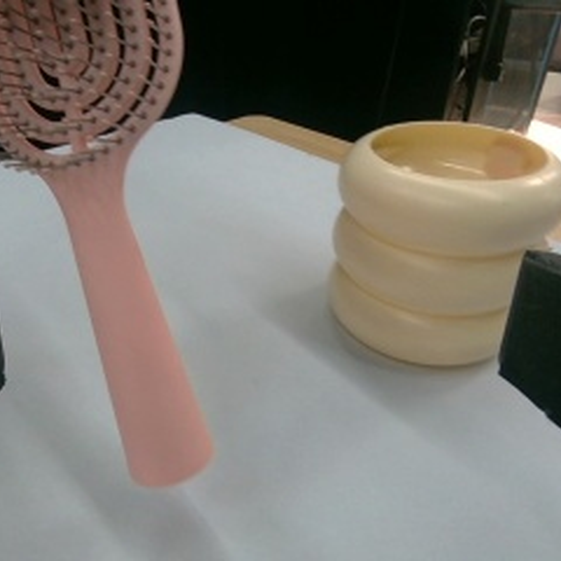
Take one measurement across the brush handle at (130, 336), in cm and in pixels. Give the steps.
Real size ≈ 10.1 cm
Endpoints: (80, 185), (178, 480)
Size in the image = √((178 - 80)² + (480 - 185)²) = 311 px
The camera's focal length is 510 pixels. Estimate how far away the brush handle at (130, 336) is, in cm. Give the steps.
Distance = focal length × real size / size in the image = 510 × 10.1 / 311 = 16.6 cm
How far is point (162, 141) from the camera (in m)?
0.561
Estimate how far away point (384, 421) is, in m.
0.232
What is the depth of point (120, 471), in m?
0.217
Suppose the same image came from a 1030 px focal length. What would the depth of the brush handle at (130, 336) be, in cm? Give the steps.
Distance = focal length × real size / size in the image = 1030 × 10.1 / 311 = 33.5 cm
